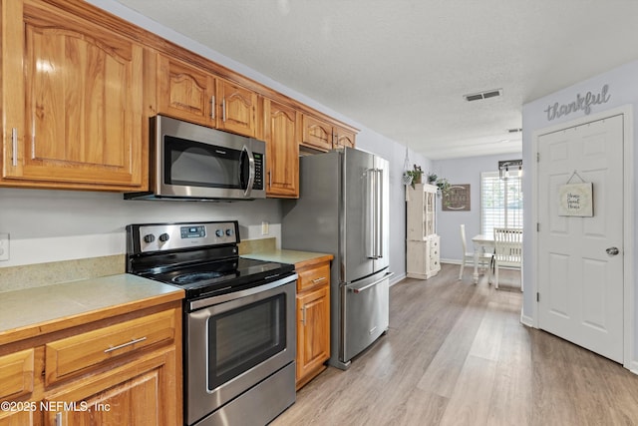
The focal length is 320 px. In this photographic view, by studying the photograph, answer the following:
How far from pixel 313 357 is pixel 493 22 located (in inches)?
102

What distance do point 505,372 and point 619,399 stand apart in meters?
0.66

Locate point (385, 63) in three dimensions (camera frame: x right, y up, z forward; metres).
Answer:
(0.53, 1.20, 2.53)

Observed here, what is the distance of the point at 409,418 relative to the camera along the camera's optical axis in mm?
1960

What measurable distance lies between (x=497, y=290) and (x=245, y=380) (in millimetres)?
4467

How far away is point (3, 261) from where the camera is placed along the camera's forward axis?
4.79 ft

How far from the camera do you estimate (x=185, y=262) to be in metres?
2.09

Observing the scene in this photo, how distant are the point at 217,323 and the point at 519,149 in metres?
6.77

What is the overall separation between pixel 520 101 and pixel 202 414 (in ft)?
13.2

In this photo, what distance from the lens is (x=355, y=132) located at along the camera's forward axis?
3.60m

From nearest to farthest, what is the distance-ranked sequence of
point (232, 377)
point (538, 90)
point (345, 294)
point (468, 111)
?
point (232, 377) < point (345, 294) < point (538, 90) < point (468, 111)

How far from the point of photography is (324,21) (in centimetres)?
197

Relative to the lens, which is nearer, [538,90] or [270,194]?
[270,194]

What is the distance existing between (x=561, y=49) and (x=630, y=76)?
2.56 feet

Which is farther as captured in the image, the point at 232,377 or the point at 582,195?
the point at 582,195

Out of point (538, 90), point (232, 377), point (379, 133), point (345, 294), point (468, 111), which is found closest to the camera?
point (232, 377)

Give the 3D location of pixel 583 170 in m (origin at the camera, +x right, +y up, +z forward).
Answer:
(2.45, 0.40, 2.92)

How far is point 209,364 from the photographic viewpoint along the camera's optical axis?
160 centimetres

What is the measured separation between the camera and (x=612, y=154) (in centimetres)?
270

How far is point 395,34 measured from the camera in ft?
6.93

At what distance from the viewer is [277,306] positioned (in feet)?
6.63

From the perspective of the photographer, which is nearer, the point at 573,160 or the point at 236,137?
the point at 236,137

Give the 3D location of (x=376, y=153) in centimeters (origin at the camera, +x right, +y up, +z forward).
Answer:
(87, 91, 479)
